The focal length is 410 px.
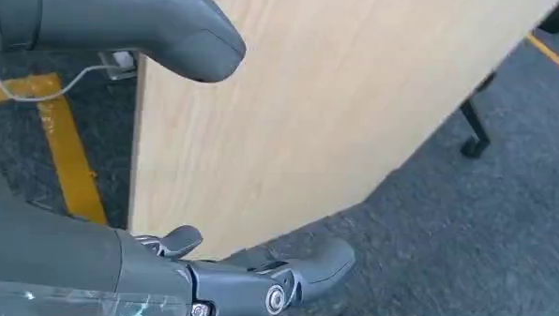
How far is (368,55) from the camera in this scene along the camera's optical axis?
0.424 m

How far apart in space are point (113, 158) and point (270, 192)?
38.9 centimetres

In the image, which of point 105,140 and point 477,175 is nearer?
point 105,140

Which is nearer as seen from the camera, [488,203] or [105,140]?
[105,140]

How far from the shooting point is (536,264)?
98.7cm

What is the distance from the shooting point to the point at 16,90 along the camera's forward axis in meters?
0.814

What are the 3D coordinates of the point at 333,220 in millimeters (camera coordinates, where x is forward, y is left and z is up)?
(878, -112, -133)

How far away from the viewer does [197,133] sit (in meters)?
0.384

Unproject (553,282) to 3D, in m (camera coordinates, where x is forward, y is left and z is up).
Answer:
(0.974, -0.618, -0.281)

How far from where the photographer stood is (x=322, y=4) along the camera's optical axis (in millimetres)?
324

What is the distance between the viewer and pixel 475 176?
1.083m

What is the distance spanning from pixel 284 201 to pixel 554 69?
1.360 m

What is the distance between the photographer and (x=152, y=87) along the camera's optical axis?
11.91 inches

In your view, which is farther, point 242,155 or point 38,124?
point 38,124

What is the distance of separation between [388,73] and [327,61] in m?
0.114

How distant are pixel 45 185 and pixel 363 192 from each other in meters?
0.630

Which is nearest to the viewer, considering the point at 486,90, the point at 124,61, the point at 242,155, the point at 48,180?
the point at 242,155

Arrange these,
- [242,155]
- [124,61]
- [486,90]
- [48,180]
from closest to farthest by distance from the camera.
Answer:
[242,155] → [48,180] → [124,61] → [486,90]

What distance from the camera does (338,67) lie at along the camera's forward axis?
1.363ft

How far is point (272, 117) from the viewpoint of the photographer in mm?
429

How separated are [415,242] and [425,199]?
12.4 cm

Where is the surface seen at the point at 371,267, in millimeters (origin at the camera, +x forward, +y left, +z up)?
(848, -185, -222)

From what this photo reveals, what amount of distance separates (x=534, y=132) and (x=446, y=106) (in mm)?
778
